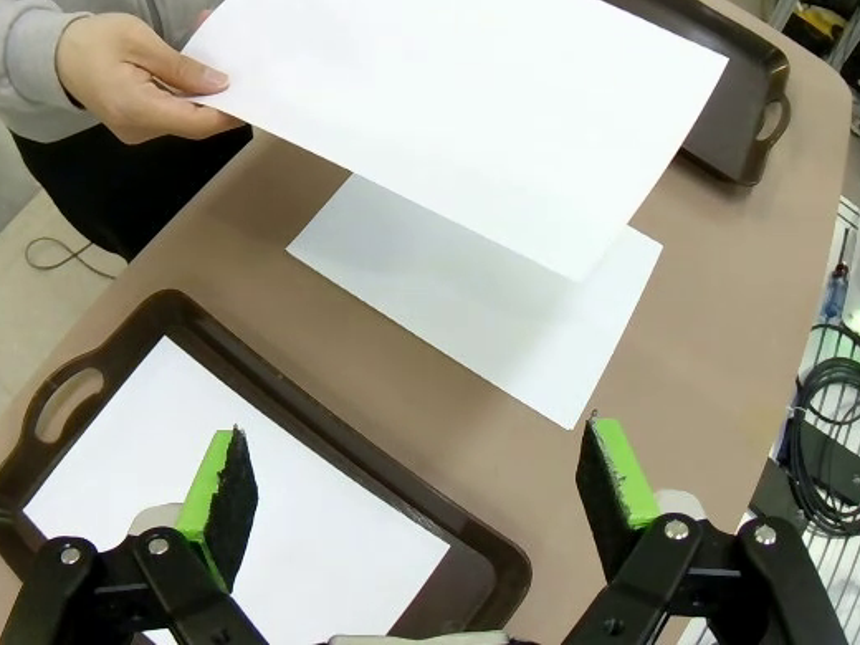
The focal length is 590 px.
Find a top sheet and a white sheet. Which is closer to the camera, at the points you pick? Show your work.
Top sheet: at (518, 106), depth ≈ 36.2 cm
White sheet: at (528, 329), depth ≈ 52.0 cm
Comparison: 36.2 < 52.0
Answer: top sheet
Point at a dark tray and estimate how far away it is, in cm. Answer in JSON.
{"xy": [477, 587], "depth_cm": 42.2}
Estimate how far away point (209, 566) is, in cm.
9.9
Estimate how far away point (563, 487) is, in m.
0.461
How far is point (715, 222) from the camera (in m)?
0.584
